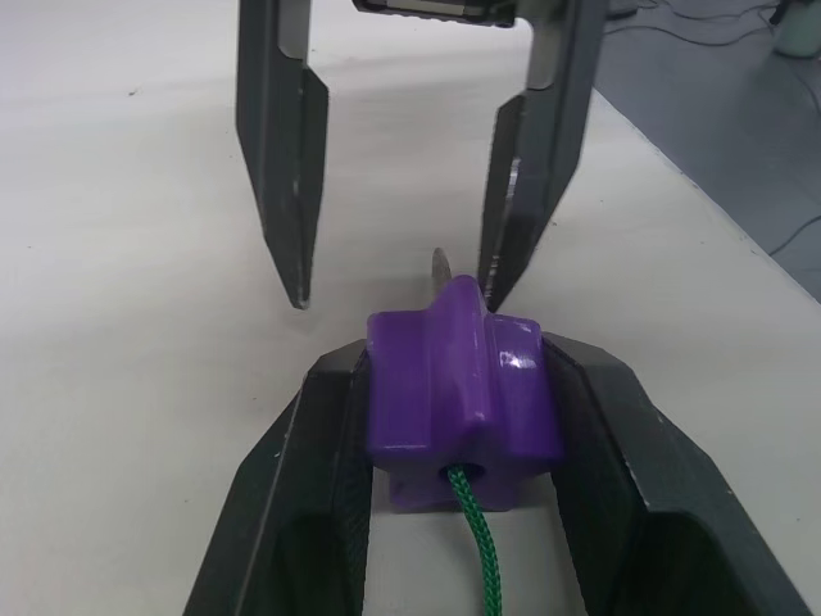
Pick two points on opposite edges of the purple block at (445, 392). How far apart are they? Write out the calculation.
Real size ≈ 2.9 cm
Opposite edges: (370, 394), (550, 391)
Size in pixels = √((550 − 370)² + (394 − 391)²) = 180 px
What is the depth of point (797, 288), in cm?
13.0
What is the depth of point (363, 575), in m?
0.08
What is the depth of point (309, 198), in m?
0.10
